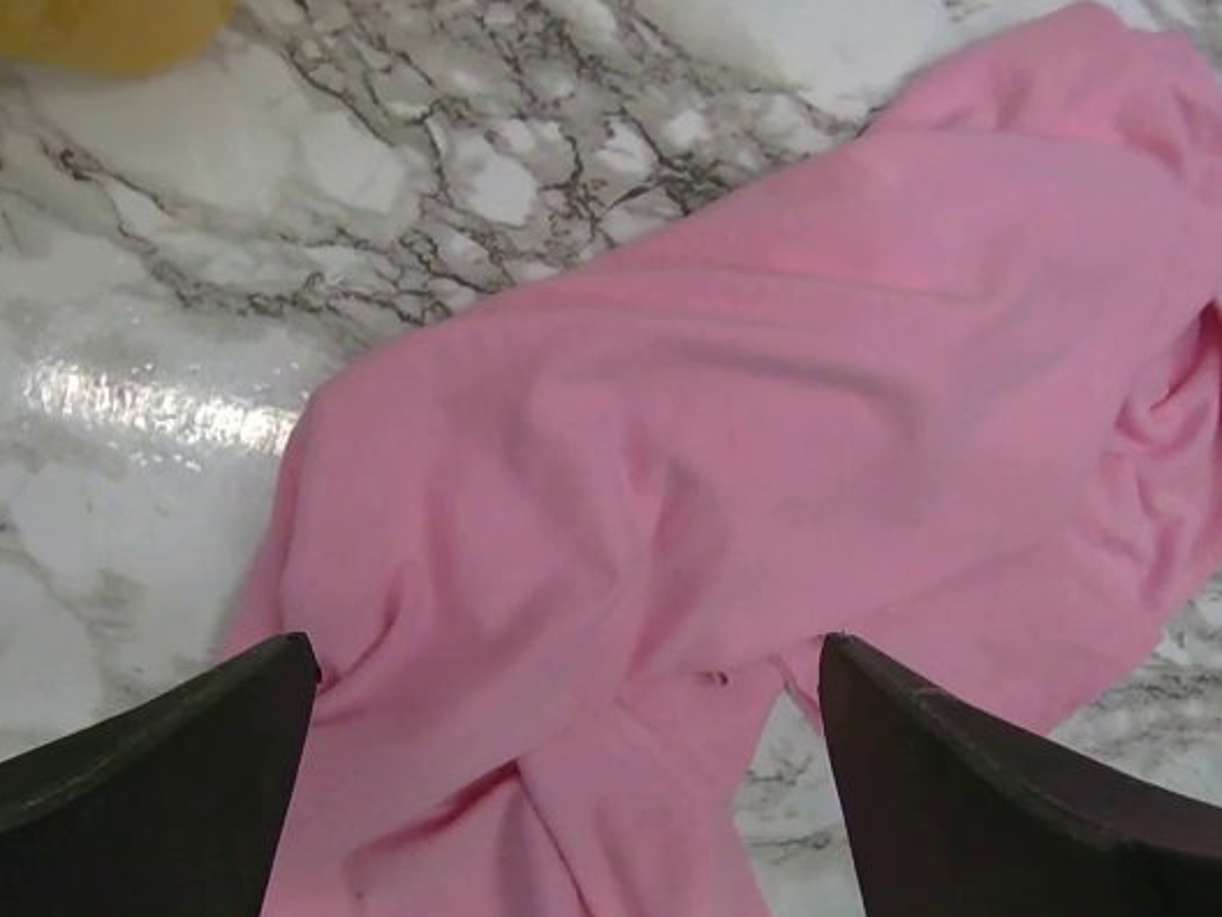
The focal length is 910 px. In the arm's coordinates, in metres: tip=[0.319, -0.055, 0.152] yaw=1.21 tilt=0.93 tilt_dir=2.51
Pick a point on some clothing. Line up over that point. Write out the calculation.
Clothing: pixel (926, 399)
Where the gripper would land: (440, 610)
Offset right in the image ≈ 0.146 m
Offset up in the image ≈ 0.064 m
Image right, in the arm's axes = (cos(yaw), sin(yaw)) = (cos(1.21), sin(1.21)) = (0.353, 0.936)
Image up, in the arm's axes = (-sin(yaw), cos(yaw)) = (-0.936, 0.353)
Move = offset right * image right + offset up * image up = 0.146 * (0.353, 0.936) + 0.064 * (-0.936, 0.353) = (-0.008, 0.159) m
New position = tip + move = (0.319, -0.055) + (-0.008, 0.159) = (0.311, 0.104) m
Distance to move = sqrt((-0.008)^2 + 0.159^2) = 0.159 m
Lined up already (within 0.02 m)? 0.159 >= 0.02, so no
